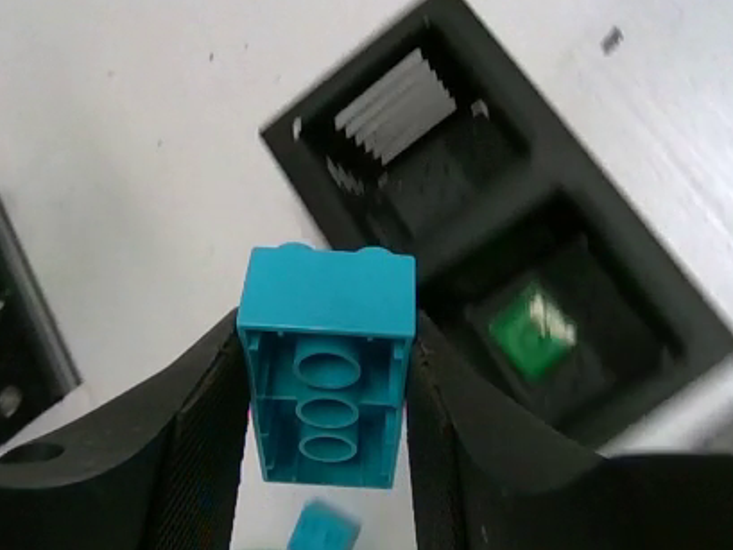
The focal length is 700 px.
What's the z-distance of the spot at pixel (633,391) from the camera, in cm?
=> 24.9 cm or so.
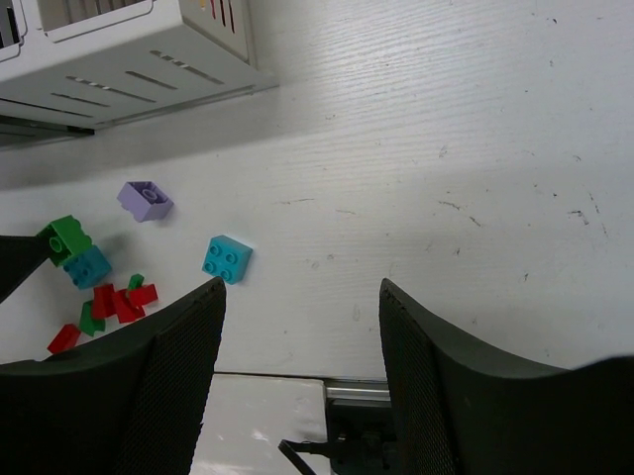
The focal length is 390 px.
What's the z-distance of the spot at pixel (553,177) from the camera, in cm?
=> 27.0 cm or so.
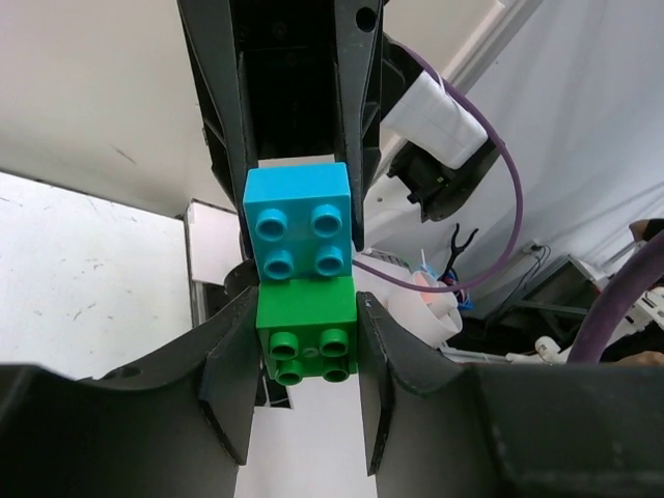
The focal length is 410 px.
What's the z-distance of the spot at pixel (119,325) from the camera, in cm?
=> 50.6 cm or so.
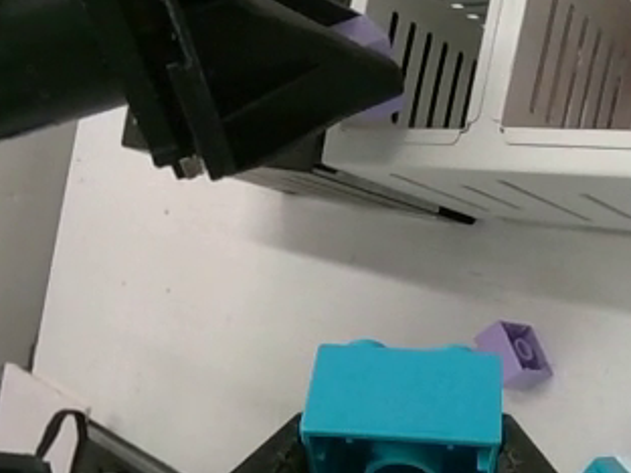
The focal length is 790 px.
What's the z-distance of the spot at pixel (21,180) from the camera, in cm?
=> 95.4 cm or so.
